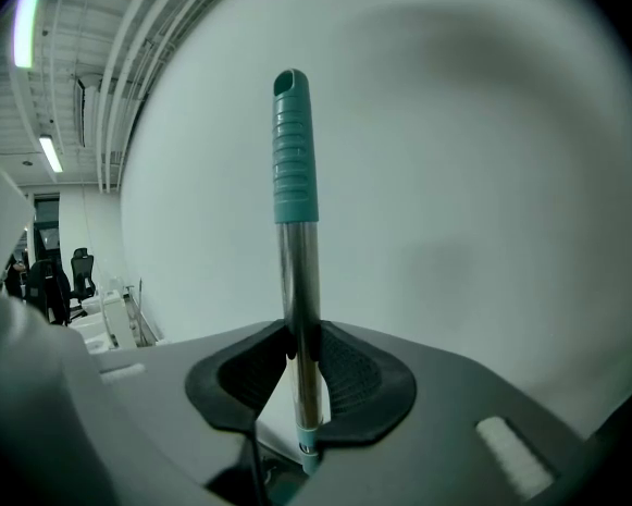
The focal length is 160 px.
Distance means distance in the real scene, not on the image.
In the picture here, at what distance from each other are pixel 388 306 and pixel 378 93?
0.808ft

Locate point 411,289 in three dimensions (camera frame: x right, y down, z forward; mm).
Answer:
(102, 41, 163)

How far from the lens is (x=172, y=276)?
0.446m

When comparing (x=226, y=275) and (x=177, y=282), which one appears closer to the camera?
(x=226, y=275)

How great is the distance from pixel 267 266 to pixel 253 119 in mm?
251

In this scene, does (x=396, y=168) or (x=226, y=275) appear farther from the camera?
(x=226, y=275)

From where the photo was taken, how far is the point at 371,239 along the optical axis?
0.174 m

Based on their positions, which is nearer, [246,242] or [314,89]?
[314,89]

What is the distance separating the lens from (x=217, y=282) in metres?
0.325

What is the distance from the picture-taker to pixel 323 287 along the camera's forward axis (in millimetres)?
208

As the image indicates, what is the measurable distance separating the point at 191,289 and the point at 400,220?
0.513 metres

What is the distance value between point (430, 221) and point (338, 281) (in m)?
0.120

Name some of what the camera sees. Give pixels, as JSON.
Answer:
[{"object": "teal-handled silver-pole mop", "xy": [295, 176]}]

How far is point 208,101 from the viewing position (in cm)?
26.6

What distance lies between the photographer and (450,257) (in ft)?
0.463

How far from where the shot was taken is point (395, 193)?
0.154m

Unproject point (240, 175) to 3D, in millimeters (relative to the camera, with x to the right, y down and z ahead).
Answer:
(-128, -132, 245)

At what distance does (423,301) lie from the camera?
0.160 meters
